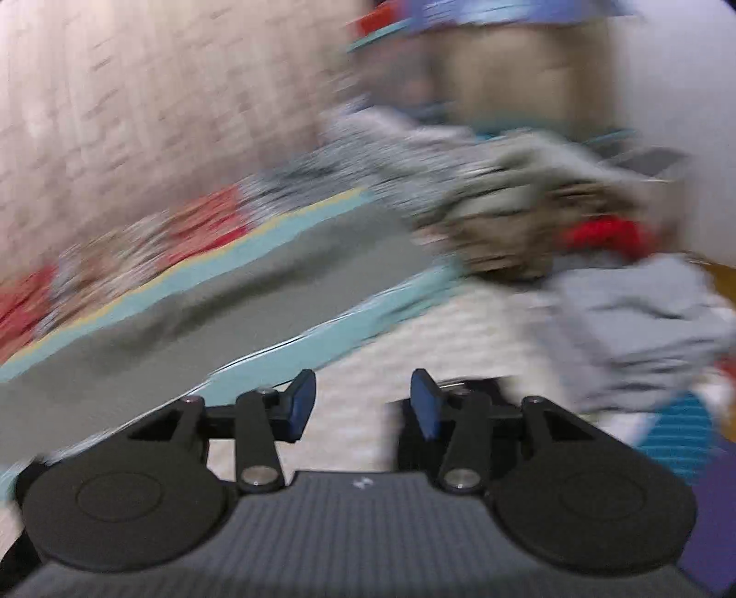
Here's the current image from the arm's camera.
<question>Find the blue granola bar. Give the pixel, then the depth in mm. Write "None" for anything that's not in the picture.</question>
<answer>None</answer>
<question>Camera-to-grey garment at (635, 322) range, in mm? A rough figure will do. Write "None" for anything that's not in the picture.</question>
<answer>I'd estimate 300 millimeters.</answer>
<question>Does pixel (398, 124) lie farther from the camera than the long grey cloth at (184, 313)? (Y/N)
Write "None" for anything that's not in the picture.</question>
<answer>Y</answer>
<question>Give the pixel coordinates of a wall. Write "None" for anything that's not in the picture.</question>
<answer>(138, 92)</answer>
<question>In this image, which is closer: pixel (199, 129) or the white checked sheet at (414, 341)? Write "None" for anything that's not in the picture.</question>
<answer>The white checked sheet at (414, 341) is closer to the camera.</answer>
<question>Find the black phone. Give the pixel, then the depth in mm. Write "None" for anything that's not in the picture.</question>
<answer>None</answer>
